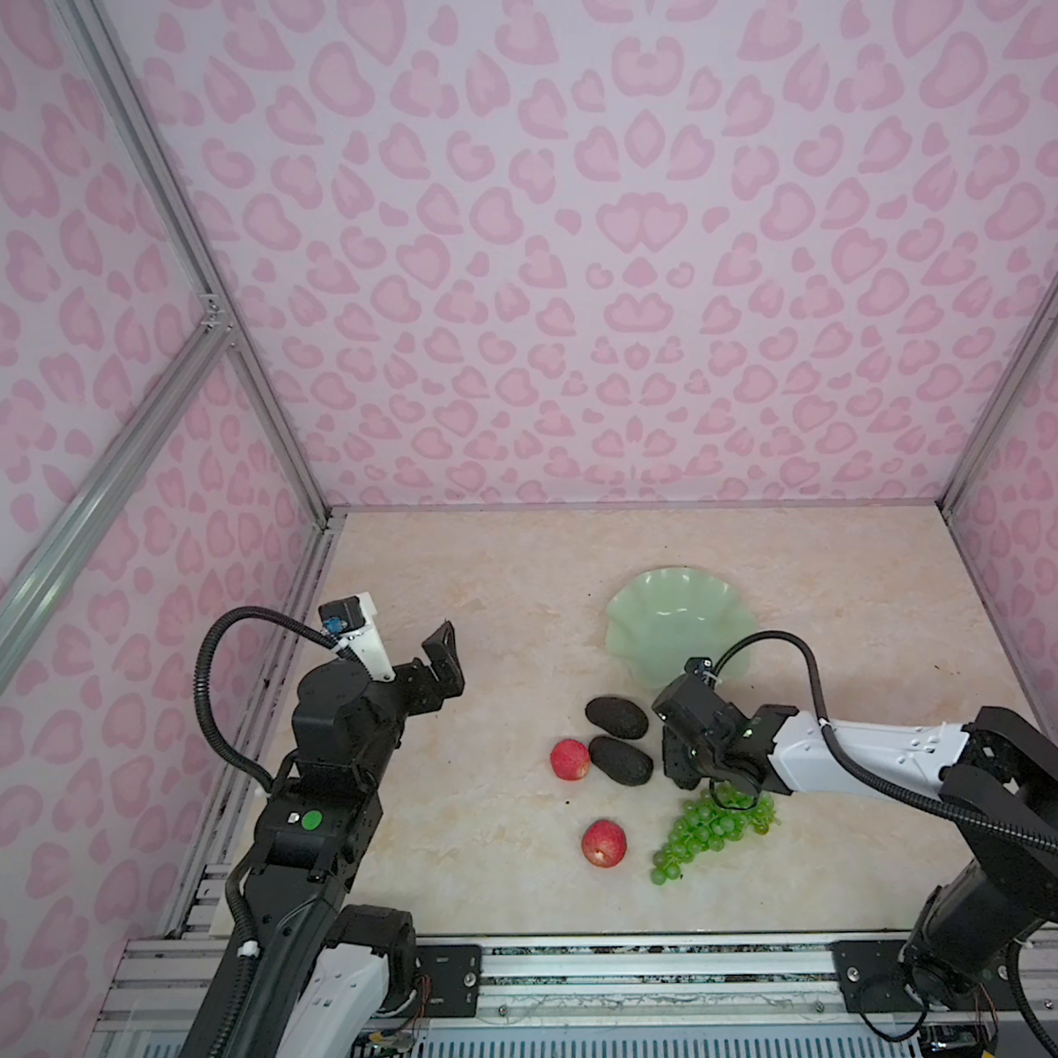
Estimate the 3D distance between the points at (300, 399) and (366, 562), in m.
0.29
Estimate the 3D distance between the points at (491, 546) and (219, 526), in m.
0.42
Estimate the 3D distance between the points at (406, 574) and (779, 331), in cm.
73.0
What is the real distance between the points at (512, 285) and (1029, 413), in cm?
82.3
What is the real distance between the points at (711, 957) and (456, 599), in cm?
64.1
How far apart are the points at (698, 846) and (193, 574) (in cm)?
77.2
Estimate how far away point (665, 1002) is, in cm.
73.7
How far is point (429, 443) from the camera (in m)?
1.16
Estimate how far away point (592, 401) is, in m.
1.10
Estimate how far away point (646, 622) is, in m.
1.05
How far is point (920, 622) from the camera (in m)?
1.07
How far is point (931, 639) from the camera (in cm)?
105.1
